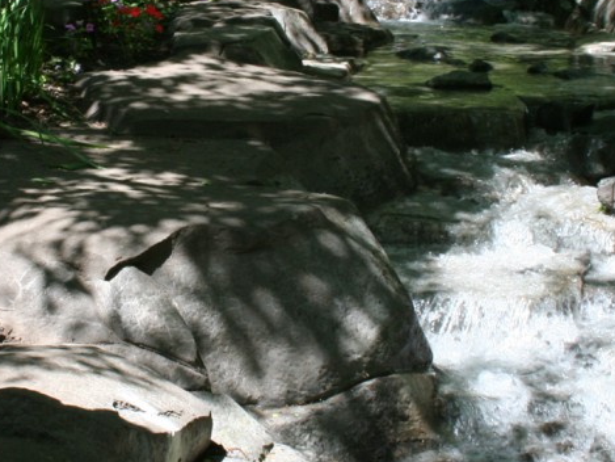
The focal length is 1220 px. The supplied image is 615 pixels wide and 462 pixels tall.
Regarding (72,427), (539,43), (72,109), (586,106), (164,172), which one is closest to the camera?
(72,427)

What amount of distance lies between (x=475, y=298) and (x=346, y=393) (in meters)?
1.53

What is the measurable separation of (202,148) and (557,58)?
20.9 ft

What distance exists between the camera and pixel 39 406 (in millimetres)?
3673

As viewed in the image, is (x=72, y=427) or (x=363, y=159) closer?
(x=72, y=427)

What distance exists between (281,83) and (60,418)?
4500mm

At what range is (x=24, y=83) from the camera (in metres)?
6.58

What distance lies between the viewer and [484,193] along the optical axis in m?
7.78

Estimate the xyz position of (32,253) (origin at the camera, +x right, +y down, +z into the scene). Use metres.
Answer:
(-1.08, 0.09, 4.72)

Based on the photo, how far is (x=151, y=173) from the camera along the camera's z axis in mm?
5848

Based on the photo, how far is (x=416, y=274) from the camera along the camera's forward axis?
21.8 feet

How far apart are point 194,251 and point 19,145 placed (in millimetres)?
1640

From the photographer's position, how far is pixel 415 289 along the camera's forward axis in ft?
21.2

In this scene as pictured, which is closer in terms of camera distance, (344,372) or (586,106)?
(344,372)

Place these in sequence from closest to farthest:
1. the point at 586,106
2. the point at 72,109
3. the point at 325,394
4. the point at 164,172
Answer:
the point at 325,394 < the point at 164,172 < the point at 72,109 < the point at 586,106

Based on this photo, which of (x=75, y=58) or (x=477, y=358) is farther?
(x=75, y=58)

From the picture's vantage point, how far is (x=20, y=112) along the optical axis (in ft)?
21.4

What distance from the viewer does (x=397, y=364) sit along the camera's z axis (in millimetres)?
5229

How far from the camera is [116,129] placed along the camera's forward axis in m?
6.79

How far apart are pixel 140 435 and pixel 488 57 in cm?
893

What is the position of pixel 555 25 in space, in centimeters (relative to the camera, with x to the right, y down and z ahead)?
(284, -237, 1438)

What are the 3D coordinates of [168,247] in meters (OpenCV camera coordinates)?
(-0.55, 0.07, 4.85)

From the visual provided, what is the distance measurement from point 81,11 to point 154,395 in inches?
196
